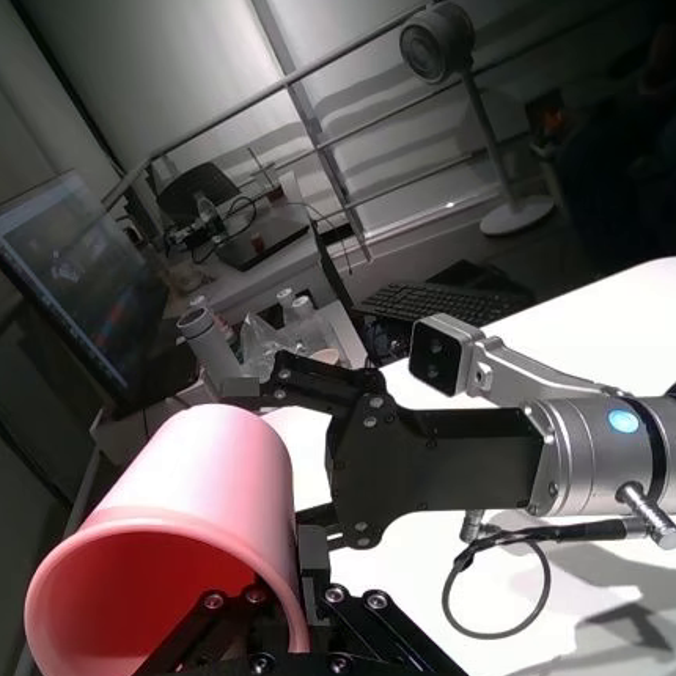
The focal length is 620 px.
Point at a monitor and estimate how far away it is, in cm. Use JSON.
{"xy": [66, 301], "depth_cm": 99.8}
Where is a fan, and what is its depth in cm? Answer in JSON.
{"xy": [439, 41], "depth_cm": 224.1}
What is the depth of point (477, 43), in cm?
269.2
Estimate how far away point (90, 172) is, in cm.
294.7
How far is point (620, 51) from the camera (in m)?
2.59
